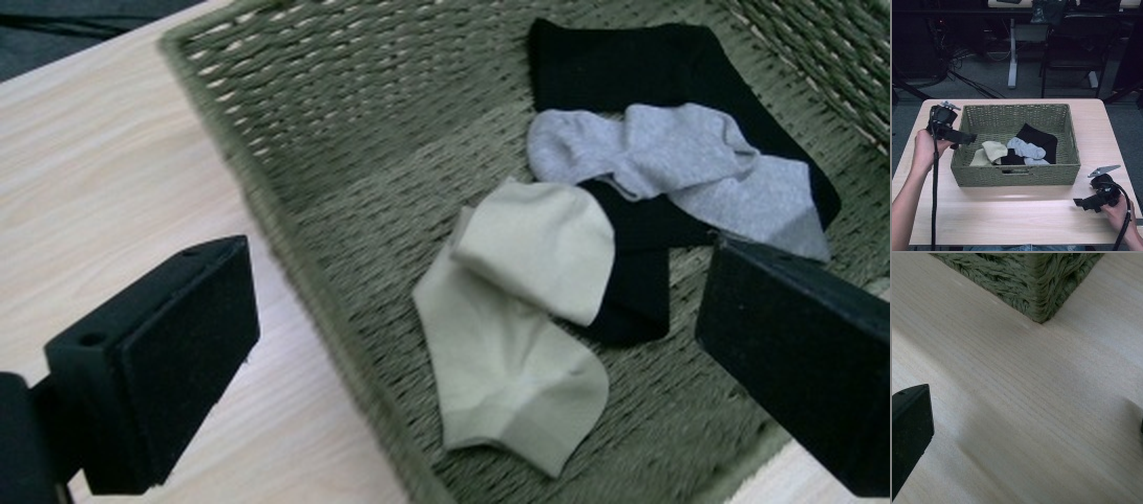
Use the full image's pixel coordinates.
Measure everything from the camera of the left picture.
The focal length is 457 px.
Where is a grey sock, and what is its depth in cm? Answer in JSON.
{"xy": [672, 167], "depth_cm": 27.5}
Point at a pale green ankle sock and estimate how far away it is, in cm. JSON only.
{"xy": [519, 324], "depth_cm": 25.7}
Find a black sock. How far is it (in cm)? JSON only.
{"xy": [641, 284], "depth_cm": 26.5}
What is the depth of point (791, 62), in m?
0.336
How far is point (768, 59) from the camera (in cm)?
34.5
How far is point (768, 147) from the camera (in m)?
0.305
